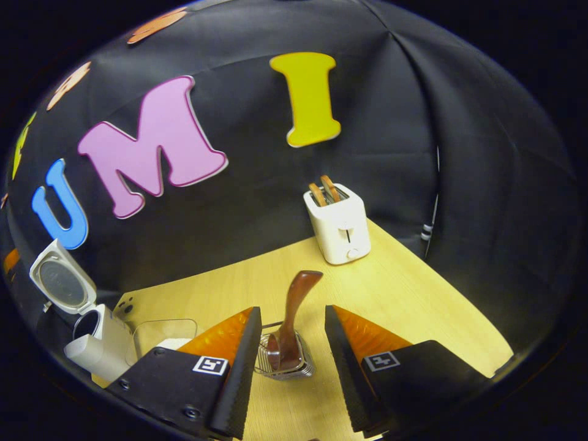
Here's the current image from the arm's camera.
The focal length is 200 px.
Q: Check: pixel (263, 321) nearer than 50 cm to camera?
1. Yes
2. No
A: 1. Yes
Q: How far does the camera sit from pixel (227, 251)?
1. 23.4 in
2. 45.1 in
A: 1. 23.4 in
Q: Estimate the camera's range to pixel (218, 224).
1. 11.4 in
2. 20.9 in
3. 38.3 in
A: 2. 20.9 in
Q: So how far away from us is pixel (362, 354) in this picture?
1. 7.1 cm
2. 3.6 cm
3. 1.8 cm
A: 1. 7.1 cm
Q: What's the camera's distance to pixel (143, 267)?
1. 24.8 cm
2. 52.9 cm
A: 2. 52.9 cm
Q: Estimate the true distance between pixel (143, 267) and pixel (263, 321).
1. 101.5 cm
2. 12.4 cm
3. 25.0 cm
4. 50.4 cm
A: 4. 50.4 cm
